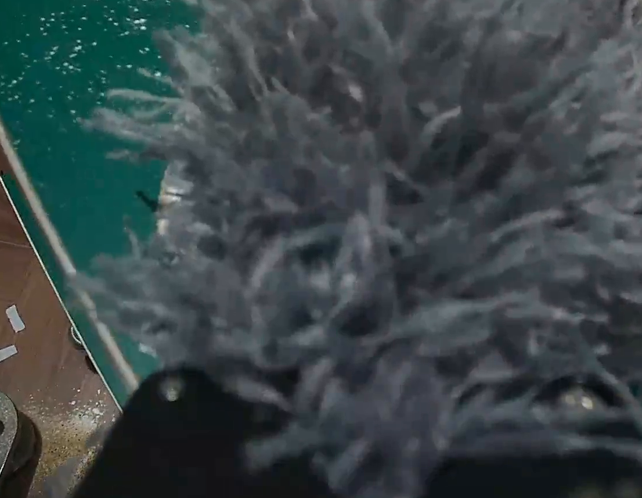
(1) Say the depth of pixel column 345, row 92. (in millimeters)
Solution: Around 78 millimeters.
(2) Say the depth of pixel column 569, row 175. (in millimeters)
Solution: Around 76 millimeters.
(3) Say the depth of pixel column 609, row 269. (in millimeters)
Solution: Around 75 millimeters.
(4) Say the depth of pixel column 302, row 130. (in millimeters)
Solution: Around 79 millimeters.
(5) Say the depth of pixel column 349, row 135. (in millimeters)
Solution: Around 78 millimeters.
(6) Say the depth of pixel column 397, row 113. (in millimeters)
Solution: Around 76 millimeters.
